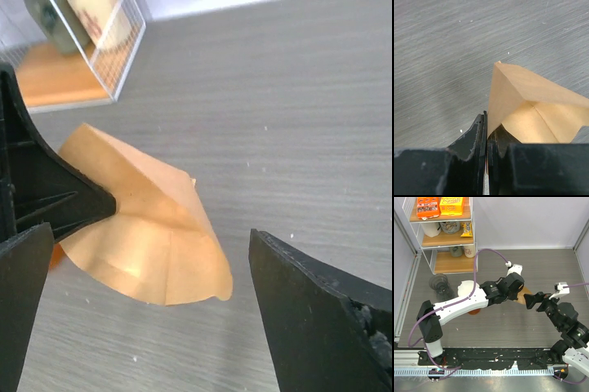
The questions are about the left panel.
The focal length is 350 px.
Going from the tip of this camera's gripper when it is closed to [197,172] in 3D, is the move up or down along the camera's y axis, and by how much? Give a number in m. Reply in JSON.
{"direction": "up", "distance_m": 0.049}

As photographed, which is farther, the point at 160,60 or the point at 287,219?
the point at 160,60

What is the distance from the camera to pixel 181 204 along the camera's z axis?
0.698 feet

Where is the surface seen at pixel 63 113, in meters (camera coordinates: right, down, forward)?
(-0.241, -0.150, 0.620)

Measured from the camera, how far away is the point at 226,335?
357 mm

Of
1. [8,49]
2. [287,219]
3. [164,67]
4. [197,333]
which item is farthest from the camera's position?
[8,49]

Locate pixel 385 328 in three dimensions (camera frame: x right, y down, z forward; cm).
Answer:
(3.3, 2.3, 6.6)

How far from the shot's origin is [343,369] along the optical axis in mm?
80

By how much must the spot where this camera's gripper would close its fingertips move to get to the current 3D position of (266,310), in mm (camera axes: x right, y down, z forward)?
(46, 24, -17)

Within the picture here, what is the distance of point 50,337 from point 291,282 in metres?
0.39

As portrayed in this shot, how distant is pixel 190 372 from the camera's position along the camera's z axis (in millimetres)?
350

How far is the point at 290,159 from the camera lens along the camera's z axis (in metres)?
0.43

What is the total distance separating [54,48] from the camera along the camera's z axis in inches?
28.53

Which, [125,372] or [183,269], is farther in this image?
[125,372]

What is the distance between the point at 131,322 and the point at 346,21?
49.5 cm

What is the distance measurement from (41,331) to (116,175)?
306 millimetres

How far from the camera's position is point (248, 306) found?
14.36 inches

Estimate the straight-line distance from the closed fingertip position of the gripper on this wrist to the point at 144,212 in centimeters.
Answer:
8.3

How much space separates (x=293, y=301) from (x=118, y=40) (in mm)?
641

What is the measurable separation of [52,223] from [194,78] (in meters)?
0.42

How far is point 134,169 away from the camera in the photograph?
207mm

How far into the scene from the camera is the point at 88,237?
229 millimetres

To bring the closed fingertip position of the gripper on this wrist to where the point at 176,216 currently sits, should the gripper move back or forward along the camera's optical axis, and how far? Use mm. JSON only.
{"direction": "forward", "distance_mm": 71}

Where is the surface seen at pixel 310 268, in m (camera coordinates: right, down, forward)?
(0.032, 0.020, 0.103)

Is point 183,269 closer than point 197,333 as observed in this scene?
Yes

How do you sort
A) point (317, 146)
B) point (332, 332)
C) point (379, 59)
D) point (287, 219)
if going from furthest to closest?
point (379, 59)
point (317, 146)
point (287, 219)
point (332, 332)
